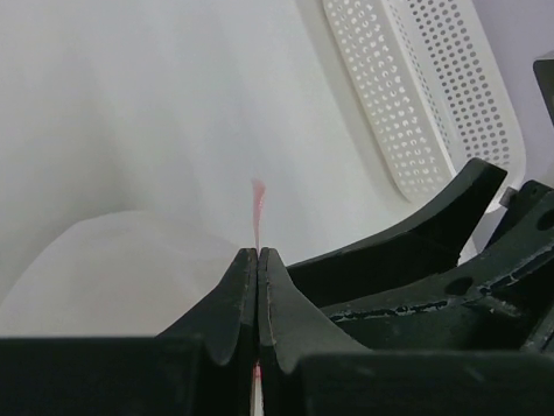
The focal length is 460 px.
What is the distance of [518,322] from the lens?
14.5 cm

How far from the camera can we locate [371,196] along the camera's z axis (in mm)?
520

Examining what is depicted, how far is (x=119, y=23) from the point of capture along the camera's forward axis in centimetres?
34.8

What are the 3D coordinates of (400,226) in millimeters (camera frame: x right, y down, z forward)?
(56, 9, 212)

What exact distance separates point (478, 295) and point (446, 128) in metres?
0.579

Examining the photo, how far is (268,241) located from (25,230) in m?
0.198

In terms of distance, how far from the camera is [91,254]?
0.982 ft

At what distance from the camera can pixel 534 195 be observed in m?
0.177

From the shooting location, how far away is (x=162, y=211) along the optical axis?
0.340 metres

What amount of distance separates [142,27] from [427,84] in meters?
0.450

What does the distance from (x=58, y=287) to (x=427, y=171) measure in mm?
386

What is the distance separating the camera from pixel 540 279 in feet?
0.478

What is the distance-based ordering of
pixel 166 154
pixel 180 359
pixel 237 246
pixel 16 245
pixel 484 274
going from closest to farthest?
pixel 180 359 < pixel 484 274 < pixel 16 245 < pixel 166 154 < pixel 237 246

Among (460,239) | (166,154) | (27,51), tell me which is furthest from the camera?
(166,154)

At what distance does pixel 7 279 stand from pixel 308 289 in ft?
0.596

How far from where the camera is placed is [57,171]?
293 millimetres

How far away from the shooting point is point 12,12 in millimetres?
294

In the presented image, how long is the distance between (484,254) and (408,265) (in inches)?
2.13

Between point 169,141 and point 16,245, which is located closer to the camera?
point 16,245

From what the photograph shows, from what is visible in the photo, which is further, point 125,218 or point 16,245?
point 125,218

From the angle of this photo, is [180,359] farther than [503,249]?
No

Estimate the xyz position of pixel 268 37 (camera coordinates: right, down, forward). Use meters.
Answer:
(-0.009, -0.173, 0.462)

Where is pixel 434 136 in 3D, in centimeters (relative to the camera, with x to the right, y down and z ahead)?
(16.1, -7.3, 47.4)
